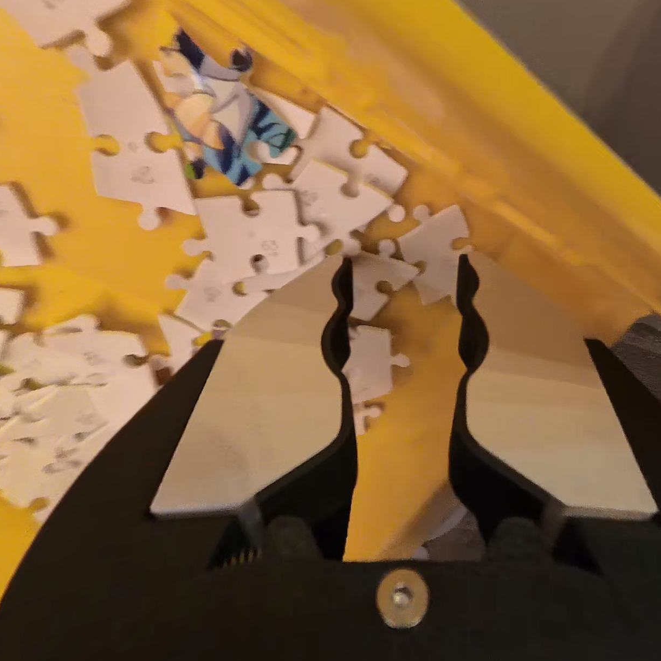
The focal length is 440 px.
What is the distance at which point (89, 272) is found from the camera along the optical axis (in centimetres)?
14.5

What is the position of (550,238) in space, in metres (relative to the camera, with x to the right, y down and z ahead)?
(0.040, -0.017, 0.072)

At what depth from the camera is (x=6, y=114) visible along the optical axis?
121mm

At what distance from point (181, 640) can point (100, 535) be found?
22 mm

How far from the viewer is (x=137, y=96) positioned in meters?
0.116

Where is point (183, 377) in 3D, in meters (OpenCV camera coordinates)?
(-0.026, 0.008, 0.090)

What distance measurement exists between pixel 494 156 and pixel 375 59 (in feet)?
0.053

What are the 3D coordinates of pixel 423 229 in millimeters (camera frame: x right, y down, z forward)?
(32, -34, 139)

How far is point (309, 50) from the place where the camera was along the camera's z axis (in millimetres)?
59

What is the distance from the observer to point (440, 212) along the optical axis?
0.136 m

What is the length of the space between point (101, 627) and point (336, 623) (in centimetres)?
2.8

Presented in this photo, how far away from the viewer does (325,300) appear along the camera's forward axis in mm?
105

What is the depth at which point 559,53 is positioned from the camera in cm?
11.5

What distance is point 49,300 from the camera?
15.0 cm

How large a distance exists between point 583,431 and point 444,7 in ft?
0.214

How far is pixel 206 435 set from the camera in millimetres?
79
